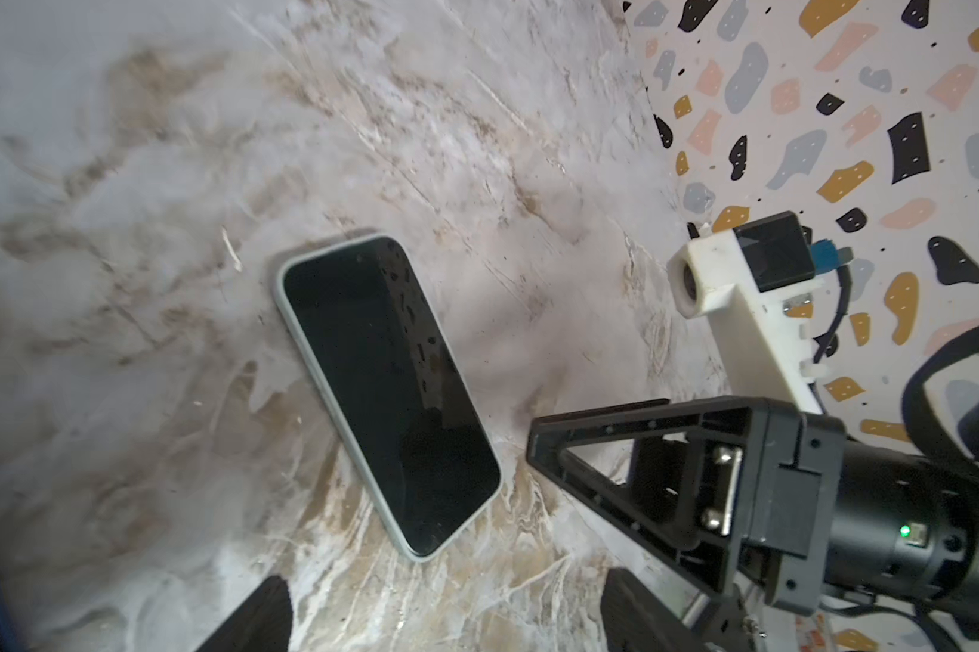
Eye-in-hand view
From the look of it, the phone case at (319, 252) is 19.5 cm from the camera.
Getting the TCP in line with the phone case at (319, 252) takes 6.2 cm left and 4.5 cm up.
